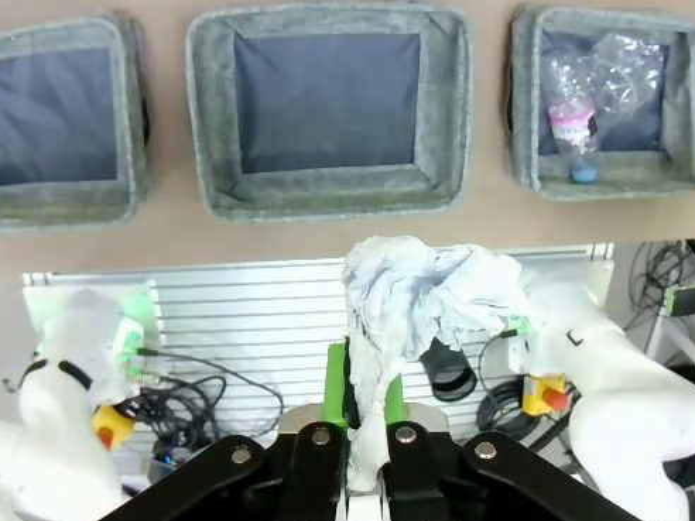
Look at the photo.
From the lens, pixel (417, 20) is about 52 centimetres away.
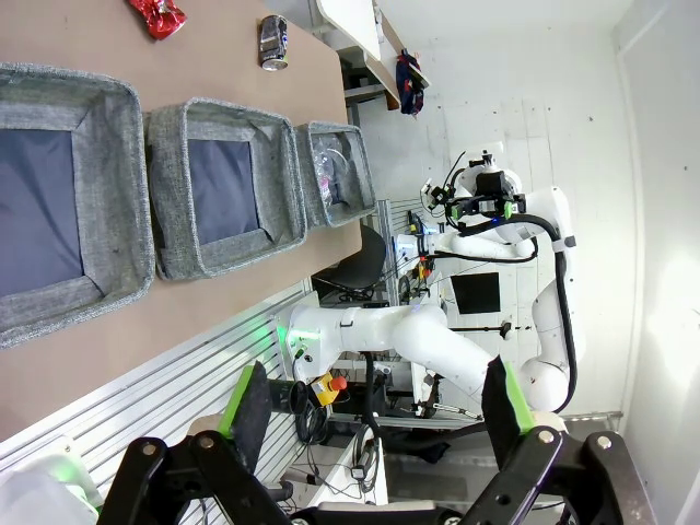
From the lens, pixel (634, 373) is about 310 centimetres away.
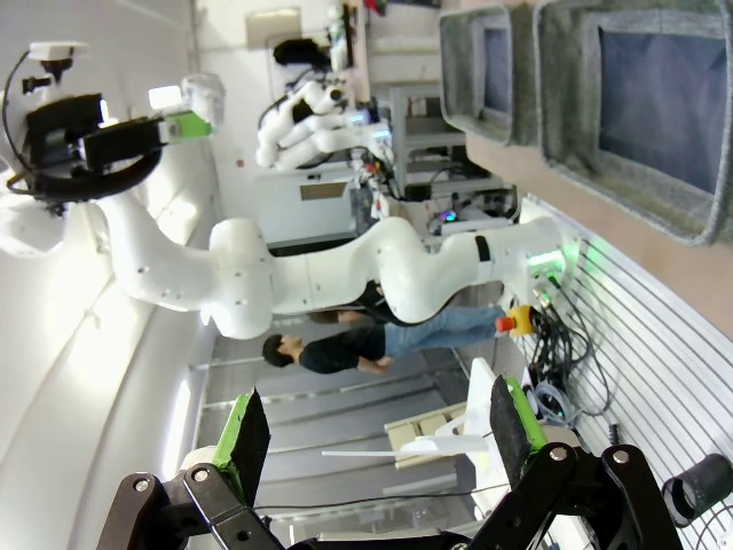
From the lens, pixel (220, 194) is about 557 centimetres away.
